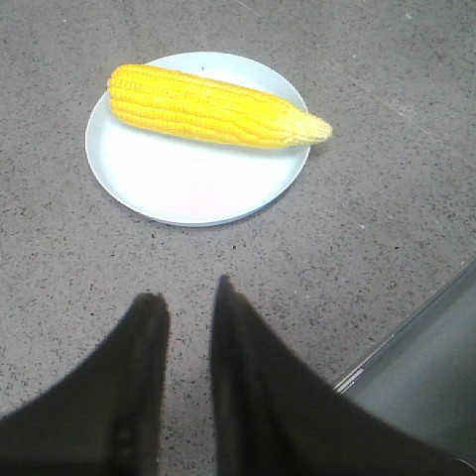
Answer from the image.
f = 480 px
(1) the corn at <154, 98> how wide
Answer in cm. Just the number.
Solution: 4.6
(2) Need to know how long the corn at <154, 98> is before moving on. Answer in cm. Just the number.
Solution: 17.7
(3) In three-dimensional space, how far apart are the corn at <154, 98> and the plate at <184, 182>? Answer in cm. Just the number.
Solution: 7.0
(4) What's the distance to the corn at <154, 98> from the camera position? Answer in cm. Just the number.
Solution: 38.1
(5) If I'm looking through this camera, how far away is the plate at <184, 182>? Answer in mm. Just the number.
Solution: 385
